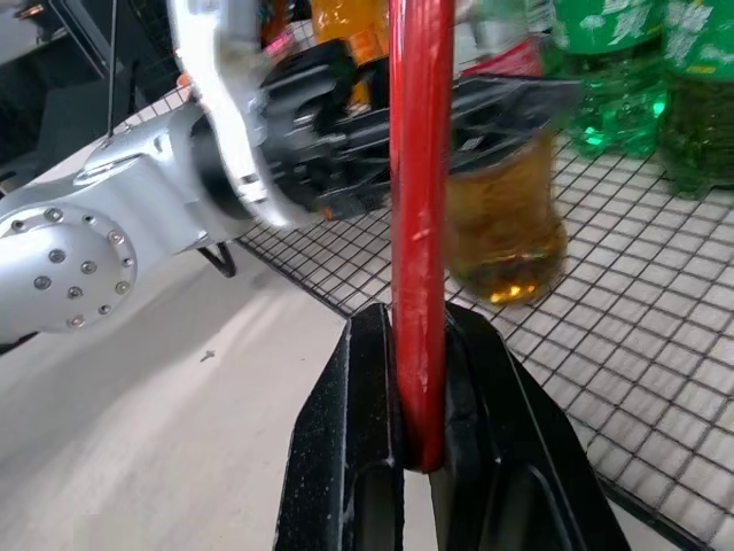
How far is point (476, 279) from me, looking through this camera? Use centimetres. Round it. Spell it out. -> Twenty-one centimetres
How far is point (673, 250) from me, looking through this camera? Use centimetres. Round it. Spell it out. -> Twenty-one centimetres
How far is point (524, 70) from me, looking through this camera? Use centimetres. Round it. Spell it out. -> Sixteen centimetres
